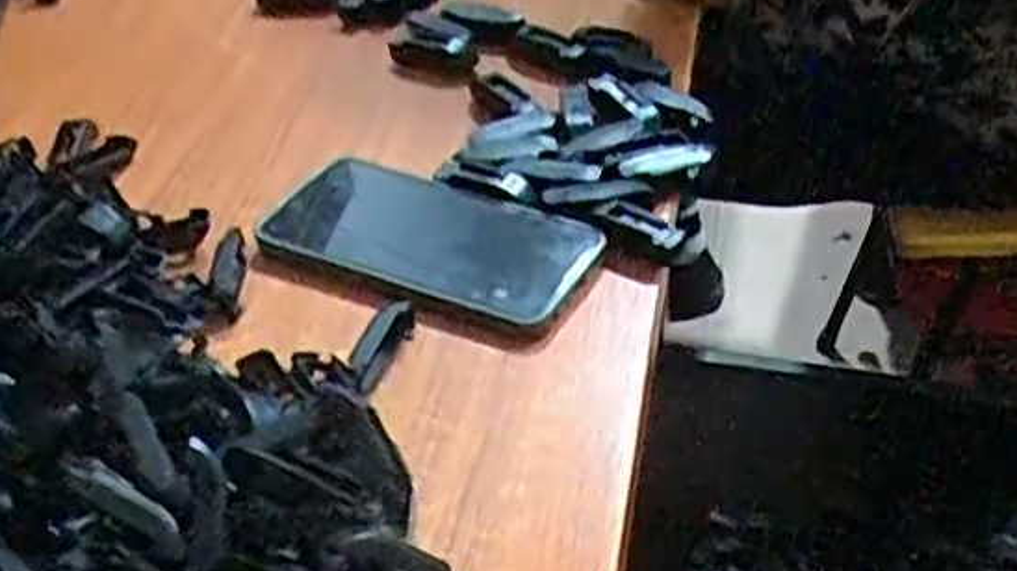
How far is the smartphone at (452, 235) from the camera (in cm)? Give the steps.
Edges: (288, 195), (579, 288)
Physical size parallel to the image plane ~ 15.1 cm
Size in the image = sqrt((579 - 288)**2 + (288 - 195)**2) = 305 px
Focal length ~ 1070 px
Distance from the camera = focal length * physical size / size in the image = 1070 * 15.1 / 305 = 53.0 cm
